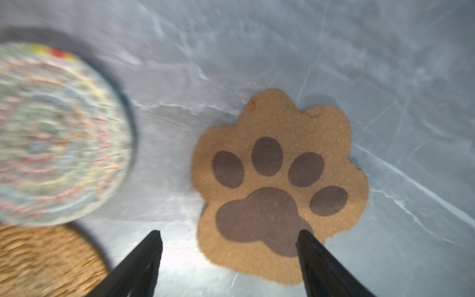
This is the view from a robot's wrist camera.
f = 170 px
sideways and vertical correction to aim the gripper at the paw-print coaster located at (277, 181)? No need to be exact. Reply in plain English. Go 3 cm to the right and 2 cm up.
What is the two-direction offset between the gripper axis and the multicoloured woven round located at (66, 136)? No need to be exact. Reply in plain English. 10 cm to the left and 4 cm up to line up with the multicoloured woven round located at (66, 136).
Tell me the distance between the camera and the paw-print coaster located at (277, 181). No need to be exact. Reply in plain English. About 11 cm from the camera.
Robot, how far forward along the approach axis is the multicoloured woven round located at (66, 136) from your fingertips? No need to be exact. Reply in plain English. Around 4 cm to go.
